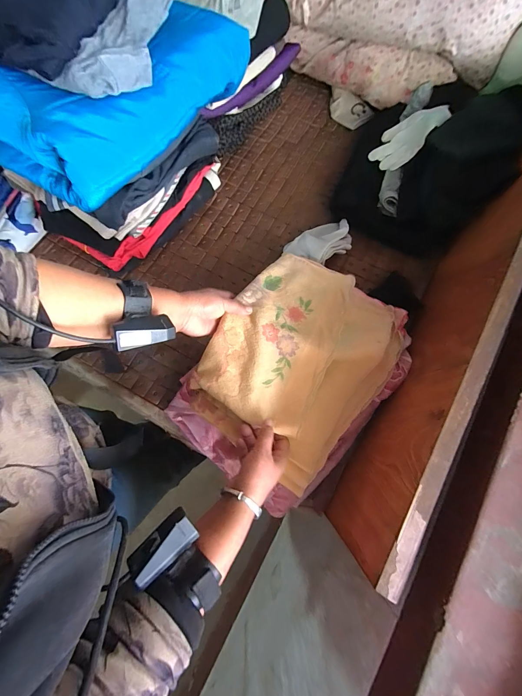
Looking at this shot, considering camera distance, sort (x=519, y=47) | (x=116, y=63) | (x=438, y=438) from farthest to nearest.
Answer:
(x=519, y=47), (x=116, y=63), (x=438, y=438)

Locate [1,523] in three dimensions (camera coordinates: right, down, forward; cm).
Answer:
(-16.2, 10.9, 18.0)

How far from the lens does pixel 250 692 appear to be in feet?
1.807

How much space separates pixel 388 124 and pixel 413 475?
0.738 m

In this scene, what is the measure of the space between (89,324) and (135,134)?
0.297 meters

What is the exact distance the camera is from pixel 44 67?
380mm

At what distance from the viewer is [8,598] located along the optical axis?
0.137 metres

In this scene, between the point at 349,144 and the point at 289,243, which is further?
the point at 349,144

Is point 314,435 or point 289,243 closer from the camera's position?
point 314,435

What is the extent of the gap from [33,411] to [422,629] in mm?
439

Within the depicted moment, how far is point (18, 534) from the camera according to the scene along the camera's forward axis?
18.5 centimetres

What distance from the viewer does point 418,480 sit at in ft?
1.098

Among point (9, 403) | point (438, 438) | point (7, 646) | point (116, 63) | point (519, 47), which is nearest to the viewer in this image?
point (7, 646)

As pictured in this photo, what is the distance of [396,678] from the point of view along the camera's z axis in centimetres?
30.6

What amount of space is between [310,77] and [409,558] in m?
1.013

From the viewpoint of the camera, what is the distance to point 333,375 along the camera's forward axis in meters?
0.486

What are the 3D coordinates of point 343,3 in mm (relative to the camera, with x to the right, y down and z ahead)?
(168, -699, 586)

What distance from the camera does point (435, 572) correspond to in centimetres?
33.1

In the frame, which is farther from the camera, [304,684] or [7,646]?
[304,684]

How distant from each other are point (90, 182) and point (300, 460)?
49.9 cm

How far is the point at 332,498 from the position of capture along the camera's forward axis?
0.541 m

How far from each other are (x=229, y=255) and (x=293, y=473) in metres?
0.464

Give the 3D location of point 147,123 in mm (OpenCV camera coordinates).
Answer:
(-168, -331, 425)
